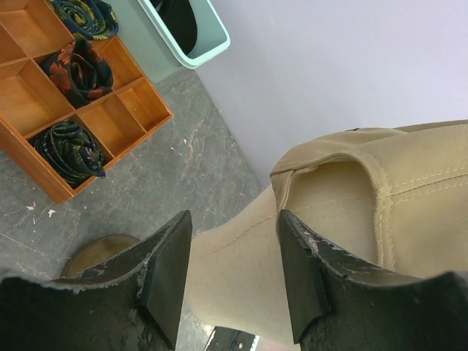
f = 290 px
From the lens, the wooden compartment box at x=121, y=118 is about 490 mm away.
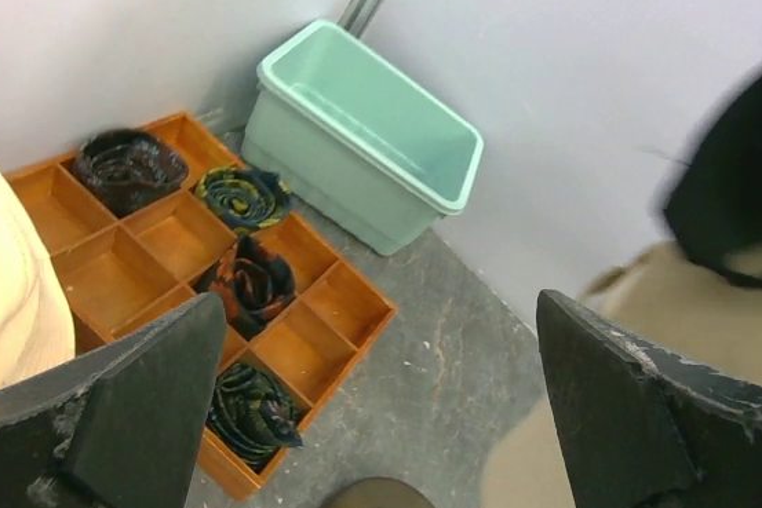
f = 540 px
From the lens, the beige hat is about 241 mm away.
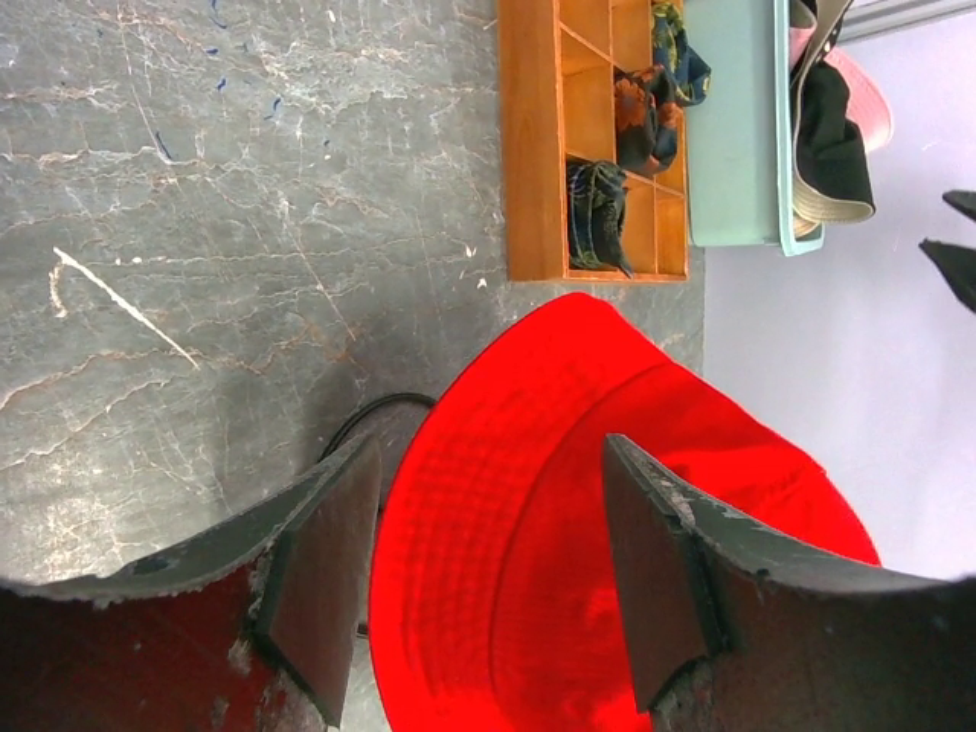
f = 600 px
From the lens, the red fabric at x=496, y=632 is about 230 mm away.
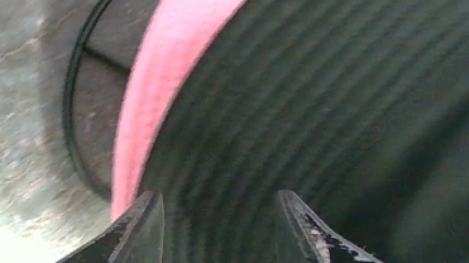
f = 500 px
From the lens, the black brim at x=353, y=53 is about 149 mm away.
